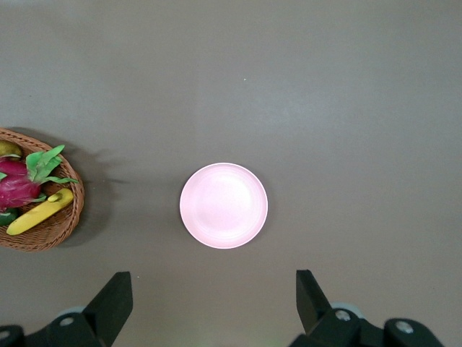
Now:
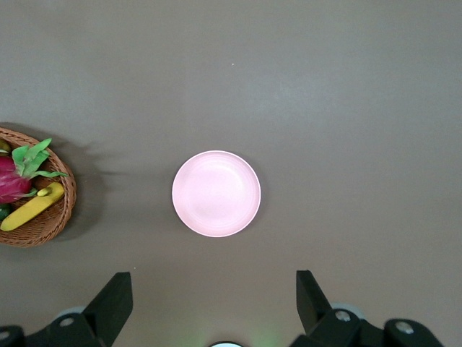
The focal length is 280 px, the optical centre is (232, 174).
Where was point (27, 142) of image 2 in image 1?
[39, 147]
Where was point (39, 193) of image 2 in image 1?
[49, 198]
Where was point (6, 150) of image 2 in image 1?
[18, 155]
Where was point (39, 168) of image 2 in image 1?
[50, 174]
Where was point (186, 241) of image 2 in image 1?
[191, 252]
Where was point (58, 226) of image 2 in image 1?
[65, 232]
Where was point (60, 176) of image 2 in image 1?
[70, 182]
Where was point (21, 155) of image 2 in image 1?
[35, 161]
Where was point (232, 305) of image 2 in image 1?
[235, 318]
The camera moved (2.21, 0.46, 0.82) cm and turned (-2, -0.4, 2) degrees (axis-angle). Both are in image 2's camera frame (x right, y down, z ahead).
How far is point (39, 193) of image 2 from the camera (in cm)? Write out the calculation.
Same point in image 1: (49, 198)
Lens distortion: small
Corrected for the turn = (49, 198) rotated by (2, 0.4, -2) degrees = (53, 194)
Shift in x = 53 - 39 = 14 px
Pixels from centre = 53 - 232 = -179 px
Depth = (focal length × move right - pixels from centre × move ahead) / shift = (280 × 2.21 - (-179) × 0.82) / 14 = (618.8 - (-146.78)) / 14 = 765.58 / 14 = 54.7 cm
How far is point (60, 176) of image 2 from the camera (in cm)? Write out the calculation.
Same point in image 1: (70, 182)
Lens distortion: small
Corrected for the turn = (70, 182) rotated by (2, 0.4, -2) degrees = (73, 178)
Shift in x = 73 - 60 = 13 px
Pixels from centre = 73 - 232 = -159 px
Depth = (focal length × move right - pixels from centre × move ahead) / shift = (280 × 2.21 - (-159) × 0.82) / 13 = (618.8 - (-130.38)) / 13 = 749.18 / 13 = 57.6 cm
